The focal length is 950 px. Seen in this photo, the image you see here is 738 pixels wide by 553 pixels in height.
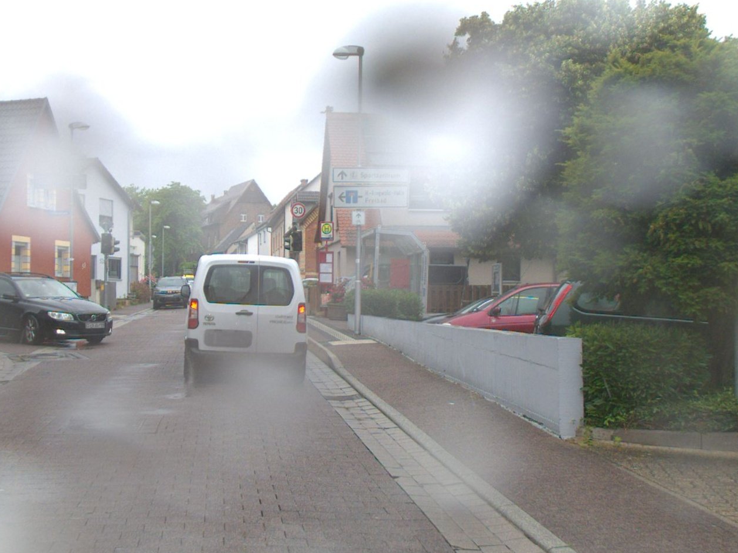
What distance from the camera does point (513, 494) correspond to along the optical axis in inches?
263

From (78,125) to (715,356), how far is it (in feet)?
89.3

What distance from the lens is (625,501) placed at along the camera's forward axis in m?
6.56

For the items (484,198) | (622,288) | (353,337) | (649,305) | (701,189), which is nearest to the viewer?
(701,189)

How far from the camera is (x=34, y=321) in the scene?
1997 cm

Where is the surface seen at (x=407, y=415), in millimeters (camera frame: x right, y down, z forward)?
(413, 1422, 10196)

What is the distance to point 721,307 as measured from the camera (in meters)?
8.68

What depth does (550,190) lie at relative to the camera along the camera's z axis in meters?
24.8

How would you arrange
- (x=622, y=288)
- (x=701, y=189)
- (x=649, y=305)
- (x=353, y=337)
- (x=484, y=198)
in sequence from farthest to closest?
(x=484, y=198), (x=353, y=337), (x=649, y=305), (x=622, y=288), (x=701, y=189)

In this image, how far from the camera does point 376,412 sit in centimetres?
1071

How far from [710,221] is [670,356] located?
1.19 metres

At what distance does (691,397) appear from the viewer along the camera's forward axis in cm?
872

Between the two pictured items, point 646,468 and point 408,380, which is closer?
point 646,468

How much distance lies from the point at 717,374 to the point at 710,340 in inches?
28.9

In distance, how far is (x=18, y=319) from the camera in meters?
19.9

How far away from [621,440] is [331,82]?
14.2 meters

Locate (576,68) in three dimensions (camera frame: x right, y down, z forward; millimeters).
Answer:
(5084, -4868, 23558)

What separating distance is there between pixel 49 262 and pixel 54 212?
5.52 meters

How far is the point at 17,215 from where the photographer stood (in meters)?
34.5

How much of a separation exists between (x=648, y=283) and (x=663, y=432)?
127cm

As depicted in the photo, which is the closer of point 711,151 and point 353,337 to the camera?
point 711,151

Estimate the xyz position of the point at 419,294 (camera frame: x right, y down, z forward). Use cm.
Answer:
(145, 50, 2726)

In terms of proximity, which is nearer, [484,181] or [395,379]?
[395,379]
